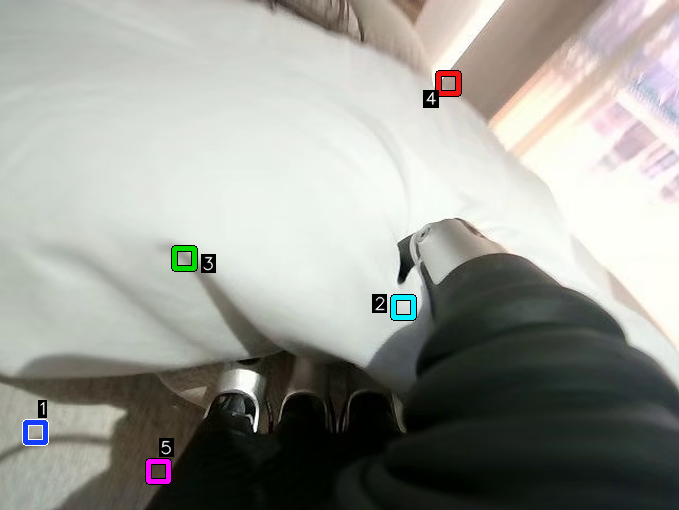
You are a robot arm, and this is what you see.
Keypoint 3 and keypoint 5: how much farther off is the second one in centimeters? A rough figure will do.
7 cm, approximately.

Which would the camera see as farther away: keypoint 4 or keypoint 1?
Keypoint 4 is farther.

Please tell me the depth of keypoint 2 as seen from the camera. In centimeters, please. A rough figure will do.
About 8 cm.

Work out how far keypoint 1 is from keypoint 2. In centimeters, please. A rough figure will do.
They're about 16 cm apart.

